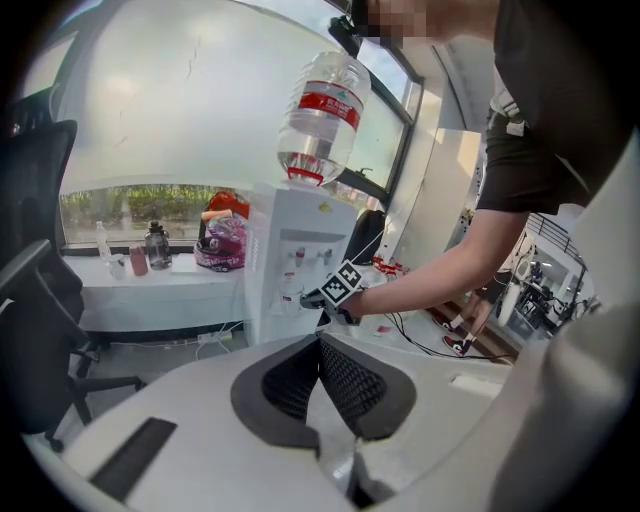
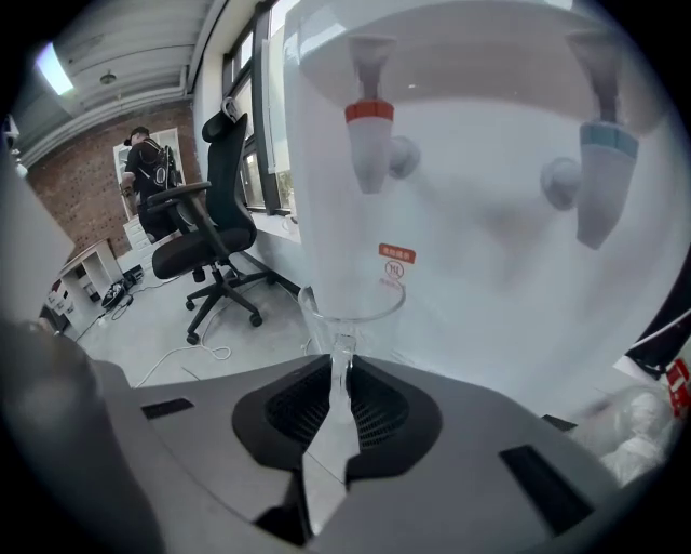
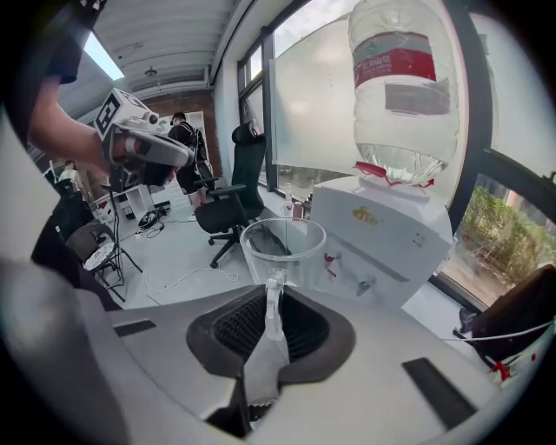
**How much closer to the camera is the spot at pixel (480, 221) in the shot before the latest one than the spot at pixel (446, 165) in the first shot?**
89.0 centimetres

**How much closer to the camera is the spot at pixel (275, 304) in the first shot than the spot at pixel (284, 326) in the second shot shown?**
28.2 centimetres

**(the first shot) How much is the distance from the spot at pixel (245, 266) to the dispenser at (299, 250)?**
About 34.6 centimetres

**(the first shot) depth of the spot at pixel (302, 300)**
About 43.7 centimetres

